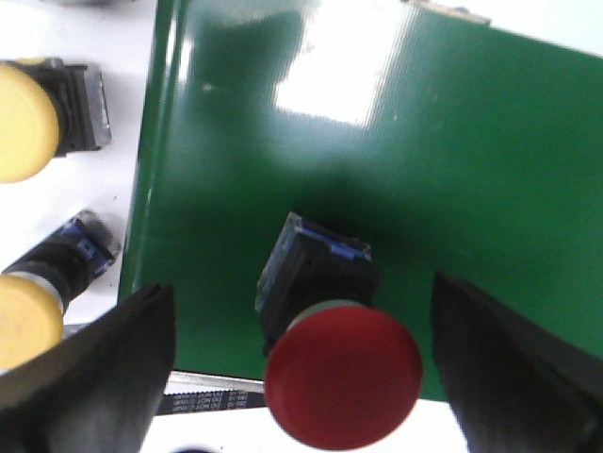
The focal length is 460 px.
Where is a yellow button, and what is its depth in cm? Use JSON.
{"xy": [30, 134], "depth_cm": 15.1}
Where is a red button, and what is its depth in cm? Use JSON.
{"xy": [344, 372], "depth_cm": 10.7}
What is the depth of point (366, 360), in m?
0.11
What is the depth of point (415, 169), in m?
0.17
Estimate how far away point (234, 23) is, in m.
0.15
